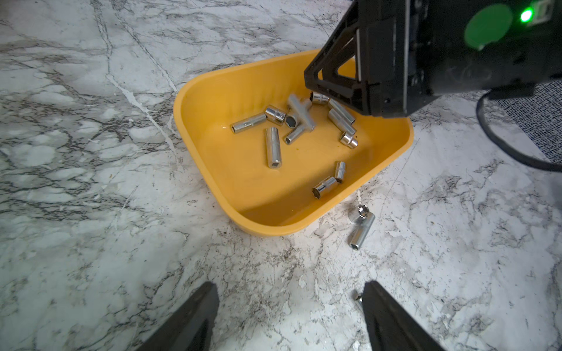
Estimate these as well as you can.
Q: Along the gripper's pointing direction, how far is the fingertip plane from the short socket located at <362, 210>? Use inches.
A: 4.6 in.
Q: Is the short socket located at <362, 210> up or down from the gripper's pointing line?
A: Down.
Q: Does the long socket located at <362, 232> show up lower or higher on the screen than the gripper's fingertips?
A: Higher.
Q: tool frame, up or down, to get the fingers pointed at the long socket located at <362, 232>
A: Down.
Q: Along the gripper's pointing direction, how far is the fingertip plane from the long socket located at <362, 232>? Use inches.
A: 4.1 in.
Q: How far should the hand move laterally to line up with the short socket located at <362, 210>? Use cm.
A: Right by 8.3 cm.
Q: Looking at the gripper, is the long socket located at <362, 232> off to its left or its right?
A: Right.
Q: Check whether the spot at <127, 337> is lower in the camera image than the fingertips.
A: Yes.
